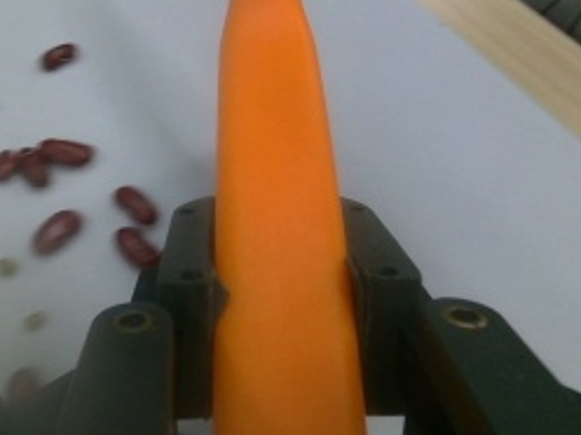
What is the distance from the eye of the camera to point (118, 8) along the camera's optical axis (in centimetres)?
20.0

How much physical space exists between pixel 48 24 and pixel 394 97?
0.463 ft

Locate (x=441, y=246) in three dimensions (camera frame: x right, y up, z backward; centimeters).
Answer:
(5.0, -1.0, -18.1)

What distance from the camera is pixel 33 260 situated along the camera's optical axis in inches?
5.40

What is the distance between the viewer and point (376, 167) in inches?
7.54

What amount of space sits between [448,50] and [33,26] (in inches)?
7.03

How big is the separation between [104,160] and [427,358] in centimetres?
12.6

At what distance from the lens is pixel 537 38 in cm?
30.3

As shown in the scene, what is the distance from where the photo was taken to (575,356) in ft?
0.57

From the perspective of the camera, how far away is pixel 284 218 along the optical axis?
7.9cm

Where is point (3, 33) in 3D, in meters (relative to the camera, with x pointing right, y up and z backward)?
(-0.107, 0.069, -0.177)

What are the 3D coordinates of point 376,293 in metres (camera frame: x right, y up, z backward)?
(0.012, -0.011, -0.076)

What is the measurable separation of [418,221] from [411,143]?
0.115 ft

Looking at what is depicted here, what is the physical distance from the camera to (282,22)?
0.286 feet

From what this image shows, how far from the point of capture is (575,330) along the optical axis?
17.8 centimetres

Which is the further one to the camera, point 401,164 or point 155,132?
point 401,164

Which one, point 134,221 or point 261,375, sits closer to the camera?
point 261,375

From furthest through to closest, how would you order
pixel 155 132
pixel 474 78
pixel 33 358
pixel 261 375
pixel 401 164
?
pixel 474 78 > pixel 401 164 > pixel 155 132 > pixel 33 358 > pixel 261 375

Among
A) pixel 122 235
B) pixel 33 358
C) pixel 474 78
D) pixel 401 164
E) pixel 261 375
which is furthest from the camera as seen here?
pixel 474 78

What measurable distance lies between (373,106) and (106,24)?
111 millimetres

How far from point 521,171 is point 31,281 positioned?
0.18m

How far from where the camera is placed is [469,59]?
9.48 inches
